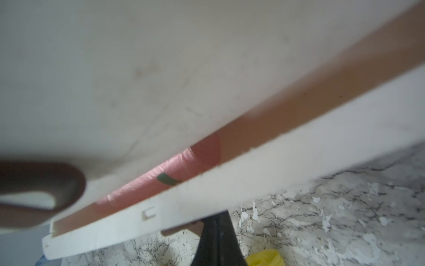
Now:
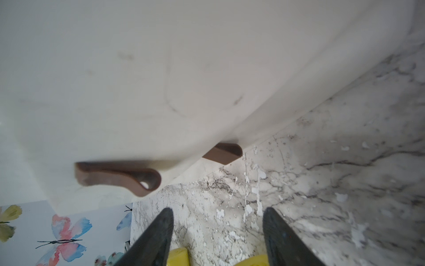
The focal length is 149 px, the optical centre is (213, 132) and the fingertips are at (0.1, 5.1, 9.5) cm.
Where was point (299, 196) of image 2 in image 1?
[288, 201]
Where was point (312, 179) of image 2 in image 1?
[297, 188]
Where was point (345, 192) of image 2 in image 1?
[318, 196]
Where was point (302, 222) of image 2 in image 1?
[290, 220]
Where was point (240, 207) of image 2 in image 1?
[236, 214]
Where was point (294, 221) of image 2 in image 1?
[284, 220]
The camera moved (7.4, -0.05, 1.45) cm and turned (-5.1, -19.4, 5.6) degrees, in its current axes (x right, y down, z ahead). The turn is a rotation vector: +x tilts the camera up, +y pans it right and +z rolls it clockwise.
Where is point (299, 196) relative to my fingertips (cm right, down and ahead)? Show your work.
Same point in image 1: (288, 201)
Lens distortion: small
Without the rotation = (288, 201) rotated by (5.1, 19.4, -5.6) degrees = (371, 190)
Parallax in x = 371 - 299 = 72 px
Pixels from centre = 371 - 213 = 158 px
Depth = (focal length * move right - pixels from centre * move ahead) / parallax = (149 * 7.4 - 158 * 1.45) / 72 = (1102.6 - 229.1) / 72 = 873.5 / 72 = 12.1 cm
Right of the camera ~ 7.0 cm
Down from the camera ~ 4.8 cm
Offset = (right, down, depth) - fingertips = (7.0, 4.8, 12.1) - (0.1, 5.1, 9.5) = (6.9, -0.3, 2.6) cm
Would the fingertips close on that exact spot? no
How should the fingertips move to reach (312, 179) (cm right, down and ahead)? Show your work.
Same point in image 1: (297, 188)
Lens distortion: small
Without the rotation = (297, 188) rotated by (5.1, 19.4, -5.6) degrees = (385, 175)
Parallax in x = 385 - 312 = 73 px
Pixels from centre = 385 - 213 = 172 px
Depth = (focal length * move right - pixels from centre * move ahead) / parallax = (149 * 7.4 - 172 * 1.45) / 73 = (1102.6 - 249.4) / 73 = 853.2 / 73 = 11.7 cm
Right of the camera ~ 7.8 cm
Down from the camera ~ 3.5 cm
Offset = (right, down, depth) - fingertips = (7.8, 3.5, 11.7) - (0.1, 5.1, 9.5) = (7.7, -1.6, 2.2) cm
Would the fingertips close on that exact spot? no
